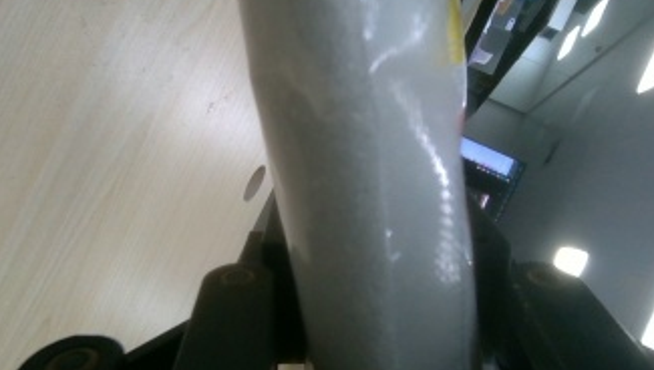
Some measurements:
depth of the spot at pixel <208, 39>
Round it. The camera is 0.30 m from the spot at pixel <208, 39>.
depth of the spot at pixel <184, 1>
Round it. The camera is 0.26 m from the spot at pixel <184, 1>.
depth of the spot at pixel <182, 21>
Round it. The camera is 0.27 m from the spot at pixel <182, 21>.
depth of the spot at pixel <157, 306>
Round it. The camera is 0.44 m from the spot at pixel <157, 306>.
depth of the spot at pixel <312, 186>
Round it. The camera is 0.06 m from the spot at pixel <312, 186>.
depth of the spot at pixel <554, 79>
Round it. The camera is 3.83 m from the spot at pixel <554, 79>.
